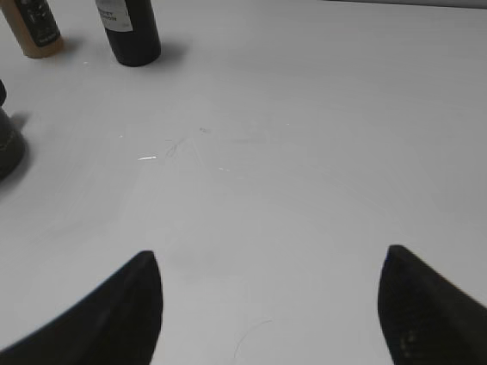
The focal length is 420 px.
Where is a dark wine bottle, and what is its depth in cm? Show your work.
Pixel: (129, 19)
Edges: (107, 35), (155, 24)
Apparent span = √((155 − 107)² + (35 − 24)²) = 49 px
Physical span ≈ 5.6 cm
Depth = focal length × physical span ÷ apparent span = 420 × 5.6 ÷ 49 = 48.0 cm
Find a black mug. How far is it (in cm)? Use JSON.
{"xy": [12, 145], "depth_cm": 40.9}
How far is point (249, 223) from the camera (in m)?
0.378
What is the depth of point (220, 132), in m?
0.453
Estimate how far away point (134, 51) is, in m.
0.511
